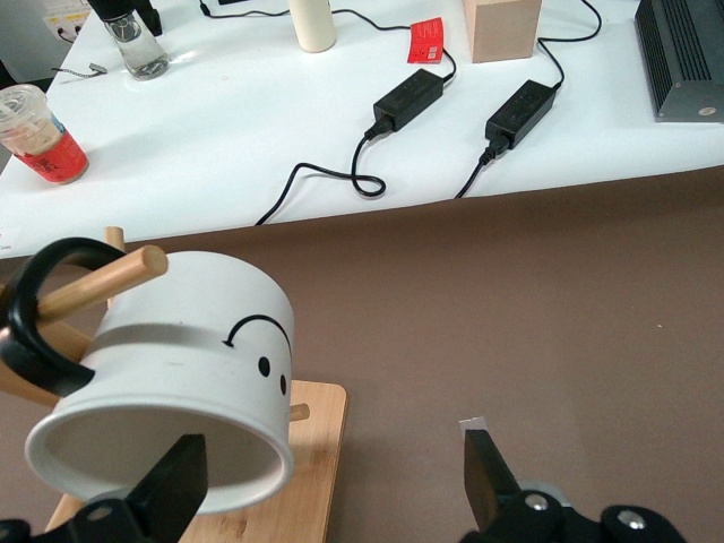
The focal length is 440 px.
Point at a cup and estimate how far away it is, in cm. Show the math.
Position in the image: (31, 130)
Edges: (13, 152), (58, 121)
Span in pixels = sqrt((58 - 13)**2 + (152 - 121)**2) = 55 px
Real span ~ 7.4 cm
Depth = focal length * real span / span in pixels = 440 * 7.4 / 55 = 59.2 cm
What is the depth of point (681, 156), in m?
0.547
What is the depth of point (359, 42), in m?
0.762
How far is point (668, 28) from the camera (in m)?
0.600
